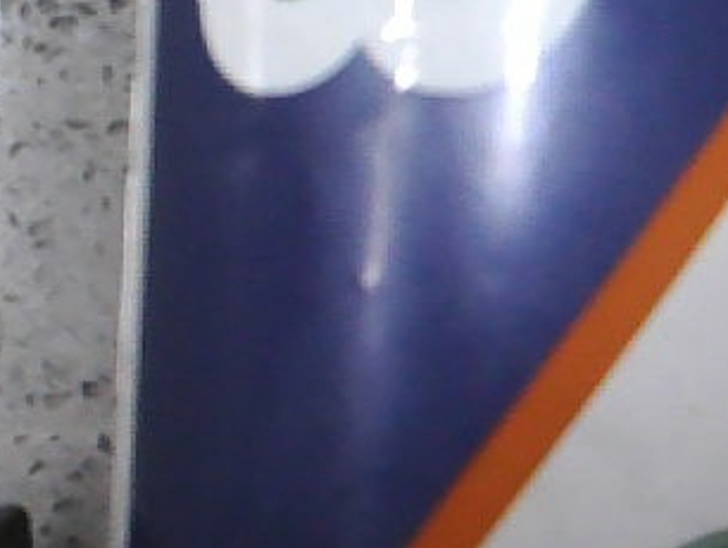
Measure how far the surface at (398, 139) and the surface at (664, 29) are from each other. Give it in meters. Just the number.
0.019
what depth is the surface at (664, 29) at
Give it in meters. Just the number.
0.075
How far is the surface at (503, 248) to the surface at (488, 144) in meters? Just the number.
0.007
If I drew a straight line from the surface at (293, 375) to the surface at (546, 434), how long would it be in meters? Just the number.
0.017
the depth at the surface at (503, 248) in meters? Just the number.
0.075
